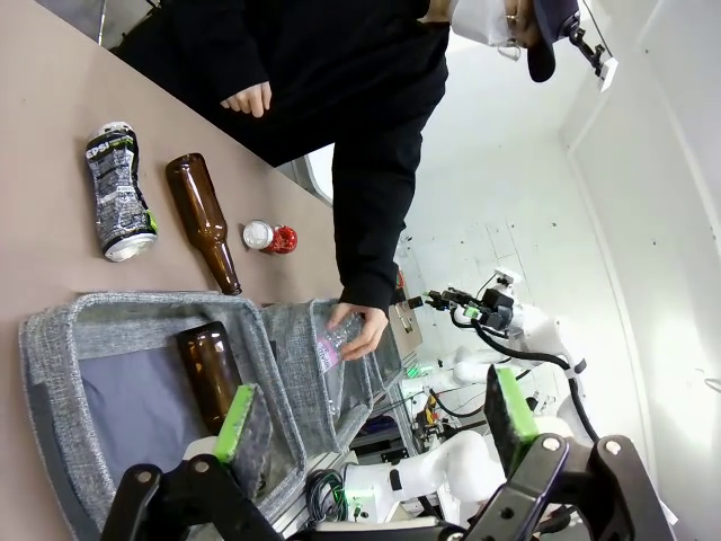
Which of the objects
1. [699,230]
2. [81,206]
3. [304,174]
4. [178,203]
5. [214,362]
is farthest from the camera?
[699,230]

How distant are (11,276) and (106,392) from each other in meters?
0.13

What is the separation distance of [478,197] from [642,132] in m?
1.72

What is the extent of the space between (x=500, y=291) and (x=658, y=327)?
263.7 cm

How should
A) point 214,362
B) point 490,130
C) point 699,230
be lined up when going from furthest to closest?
point 490,130 → point 699,230 → point 214,362

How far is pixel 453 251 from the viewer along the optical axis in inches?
142.36

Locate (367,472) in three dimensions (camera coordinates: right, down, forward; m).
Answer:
(0.017, 0.516, 0.992)

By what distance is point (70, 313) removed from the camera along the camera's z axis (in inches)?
8.32

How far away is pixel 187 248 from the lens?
491mm

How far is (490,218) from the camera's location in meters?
3.54

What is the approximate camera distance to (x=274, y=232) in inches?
26.64

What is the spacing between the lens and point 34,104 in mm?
275

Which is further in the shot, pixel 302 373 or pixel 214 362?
pixel 302 373

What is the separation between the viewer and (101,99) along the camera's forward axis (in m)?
0.38

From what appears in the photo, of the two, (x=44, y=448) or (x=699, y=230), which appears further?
(x=699, y=230)

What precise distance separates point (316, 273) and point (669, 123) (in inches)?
84.02

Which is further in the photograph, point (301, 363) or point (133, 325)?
point (301, 363)

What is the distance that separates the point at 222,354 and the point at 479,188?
3498mm

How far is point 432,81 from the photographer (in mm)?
677

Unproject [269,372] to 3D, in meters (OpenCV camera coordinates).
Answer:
(-0.107, 0.112, 0.461)

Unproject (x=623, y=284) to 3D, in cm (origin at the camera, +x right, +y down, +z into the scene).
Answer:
(231.1, 6.9, 309.4)

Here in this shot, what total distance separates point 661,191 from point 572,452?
107.80 inches

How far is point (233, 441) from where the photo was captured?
0.361 ft
